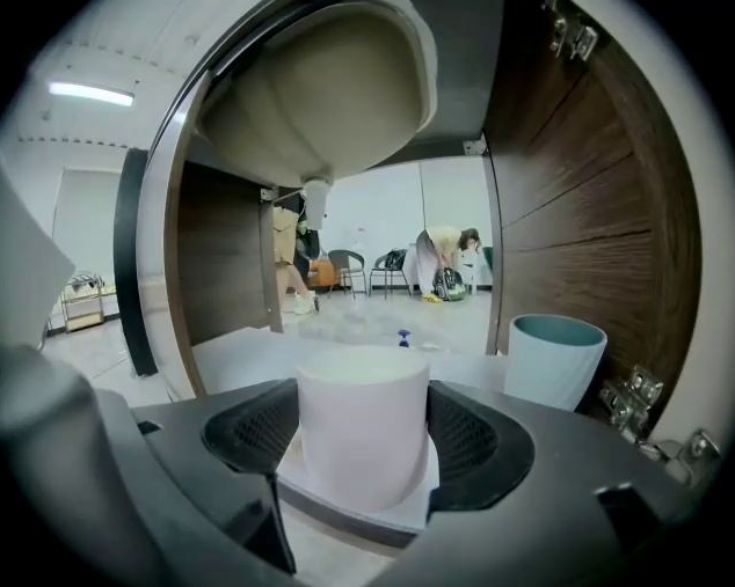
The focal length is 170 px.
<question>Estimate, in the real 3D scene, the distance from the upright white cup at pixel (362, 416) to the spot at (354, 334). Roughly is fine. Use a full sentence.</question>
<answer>The upright white cup at pixel (362, 416) and the spot at (354, 334) sit about 1.1 m from each other.</answer>
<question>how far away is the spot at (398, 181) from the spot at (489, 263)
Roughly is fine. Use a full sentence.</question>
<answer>From the spot at (489, 263) to the spot at (398, 181) it is 2.1 m.</answer>
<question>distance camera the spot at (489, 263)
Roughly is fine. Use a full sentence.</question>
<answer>From the viewpoint of this photo, the spot at (489, 263) is 2.3 m away.</answer>
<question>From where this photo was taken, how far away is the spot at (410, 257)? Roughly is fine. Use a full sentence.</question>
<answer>The spot at (410, 257) has a depth from the camera of 2.6 m.</answer>
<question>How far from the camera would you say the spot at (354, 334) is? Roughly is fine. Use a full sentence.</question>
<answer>The estimated depth of the spot at (354, 334) from the camera is 1.1 m.</answer>
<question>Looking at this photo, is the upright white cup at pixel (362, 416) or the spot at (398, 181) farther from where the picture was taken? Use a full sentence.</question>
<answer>Between the upright white cup at pixel (362, 416) and the spot at (398, 181), the greater distance from the camera belongs to the spot at (398, 181).</answer>
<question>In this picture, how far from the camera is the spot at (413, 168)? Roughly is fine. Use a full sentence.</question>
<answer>The distance between the camera and the spot at (413, 168) comes out to 2.8 m.</answer>
